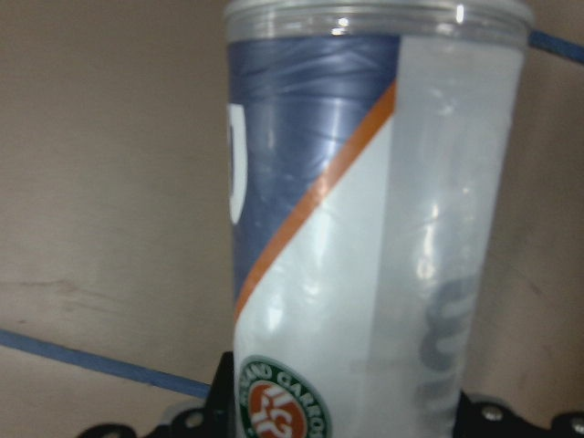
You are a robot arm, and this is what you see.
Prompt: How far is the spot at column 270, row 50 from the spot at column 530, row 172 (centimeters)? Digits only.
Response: 19.6

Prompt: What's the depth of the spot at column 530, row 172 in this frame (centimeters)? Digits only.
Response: 23.2

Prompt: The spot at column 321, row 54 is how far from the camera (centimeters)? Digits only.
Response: 8.4

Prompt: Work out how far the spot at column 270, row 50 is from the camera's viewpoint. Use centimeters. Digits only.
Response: 8.9

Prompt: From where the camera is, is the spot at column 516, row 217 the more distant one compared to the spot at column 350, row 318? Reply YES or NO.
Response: YES

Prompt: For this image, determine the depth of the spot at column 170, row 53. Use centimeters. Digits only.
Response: 21.4

